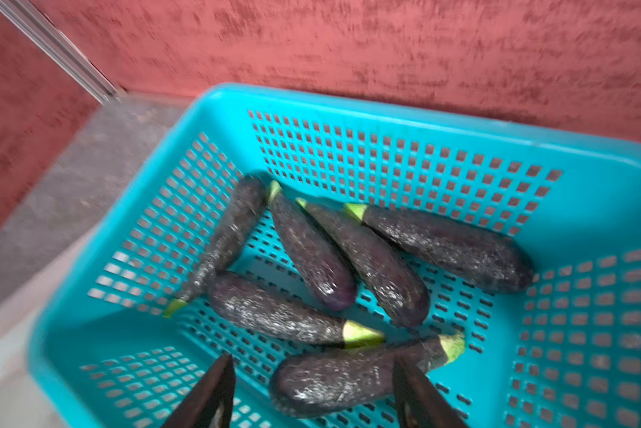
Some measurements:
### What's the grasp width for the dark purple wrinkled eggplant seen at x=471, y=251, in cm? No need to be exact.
I'd put it at 4cm.

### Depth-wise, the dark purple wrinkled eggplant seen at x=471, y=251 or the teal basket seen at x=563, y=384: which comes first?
The teal basket is closest.

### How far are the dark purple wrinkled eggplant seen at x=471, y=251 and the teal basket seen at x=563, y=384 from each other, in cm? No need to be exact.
Somewhere around 8cm.

